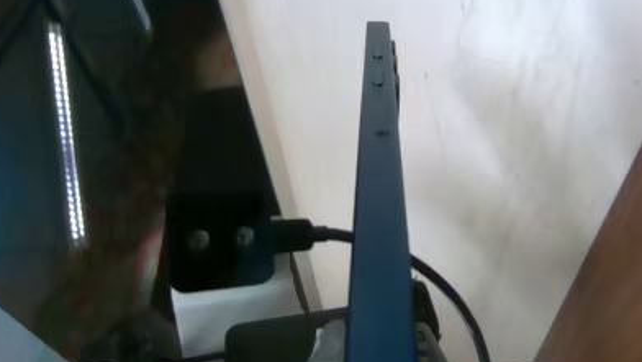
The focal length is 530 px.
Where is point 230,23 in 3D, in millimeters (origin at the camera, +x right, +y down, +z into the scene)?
(-69, -122, 417)

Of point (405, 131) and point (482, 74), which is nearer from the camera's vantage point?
point (482, 74)

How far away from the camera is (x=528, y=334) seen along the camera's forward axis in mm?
877

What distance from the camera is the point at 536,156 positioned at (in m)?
0.53

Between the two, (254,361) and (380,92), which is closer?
(380,92)

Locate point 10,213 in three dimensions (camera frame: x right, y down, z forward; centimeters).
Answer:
(-56.0, 5.7, 105.1)

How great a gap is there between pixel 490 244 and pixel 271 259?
0.49 metres

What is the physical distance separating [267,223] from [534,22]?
0.29 m

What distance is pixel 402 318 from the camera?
3.20 inches

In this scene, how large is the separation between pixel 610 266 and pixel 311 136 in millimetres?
394

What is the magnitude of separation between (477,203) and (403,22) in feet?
0.87

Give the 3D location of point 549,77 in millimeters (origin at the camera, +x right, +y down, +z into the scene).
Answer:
(204, -92, 448)

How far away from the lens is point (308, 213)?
0.61 m

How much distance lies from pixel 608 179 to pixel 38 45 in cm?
76.6

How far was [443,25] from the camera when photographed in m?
0.41

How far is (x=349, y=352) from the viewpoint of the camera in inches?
2.98

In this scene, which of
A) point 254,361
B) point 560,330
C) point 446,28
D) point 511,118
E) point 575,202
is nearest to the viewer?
point 254,361

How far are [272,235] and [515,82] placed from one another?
311 mm

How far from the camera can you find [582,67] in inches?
17.26

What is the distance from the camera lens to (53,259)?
1141mm

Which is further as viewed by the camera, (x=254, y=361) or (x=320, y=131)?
(x=320, y=131)

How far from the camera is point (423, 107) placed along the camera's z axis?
0.48m

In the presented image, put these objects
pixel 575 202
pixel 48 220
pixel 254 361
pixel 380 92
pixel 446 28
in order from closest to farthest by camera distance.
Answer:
pixel 380 92, pixel 254 361, pixel 446 28, pixel 575 202, pixel 48 220
